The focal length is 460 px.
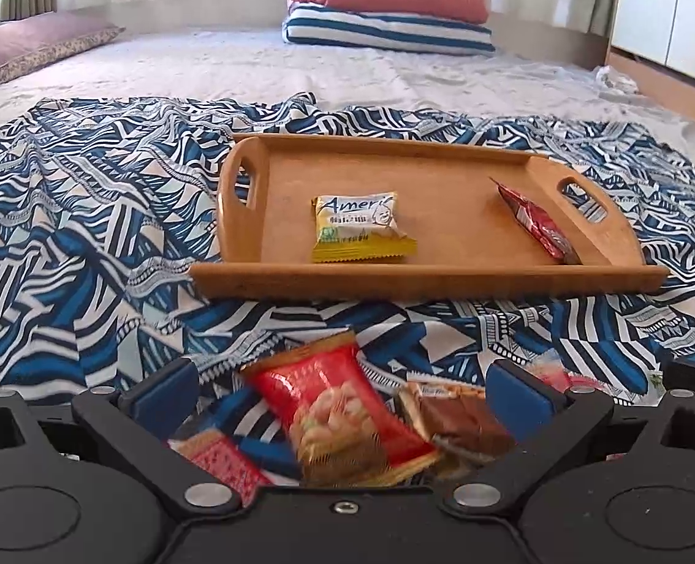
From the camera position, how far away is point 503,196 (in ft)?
1.408

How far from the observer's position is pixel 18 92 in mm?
741

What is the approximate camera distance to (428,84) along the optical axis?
34.63 inches

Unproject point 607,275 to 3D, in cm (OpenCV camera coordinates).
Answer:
(20.1, -0.3, 31.5)

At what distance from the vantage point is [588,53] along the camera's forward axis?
157.5 cm

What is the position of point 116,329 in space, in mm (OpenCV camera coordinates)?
(-135, 30, 243)

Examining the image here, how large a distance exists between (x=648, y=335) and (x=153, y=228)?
38.6 centimetres

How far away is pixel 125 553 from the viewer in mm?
46

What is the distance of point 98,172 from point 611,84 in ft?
4.679

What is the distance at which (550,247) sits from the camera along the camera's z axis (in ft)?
1.164

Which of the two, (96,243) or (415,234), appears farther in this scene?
(415,234)

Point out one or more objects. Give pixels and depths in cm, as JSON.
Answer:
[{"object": "red peanut packet", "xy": [349, 411], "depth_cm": 18.7}, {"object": "tray", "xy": [471, 277], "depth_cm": 29.7}]

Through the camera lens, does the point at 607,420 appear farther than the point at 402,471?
No

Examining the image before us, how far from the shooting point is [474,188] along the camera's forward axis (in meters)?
0.450

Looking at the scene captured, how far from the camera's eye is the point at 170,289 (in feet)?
0.923

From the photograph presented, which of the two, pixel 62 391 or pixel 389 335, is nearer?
pixel 62 391

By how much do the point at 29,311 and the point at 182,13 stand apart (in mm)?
1580

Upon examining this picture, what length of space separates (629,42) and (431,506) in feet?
5.958
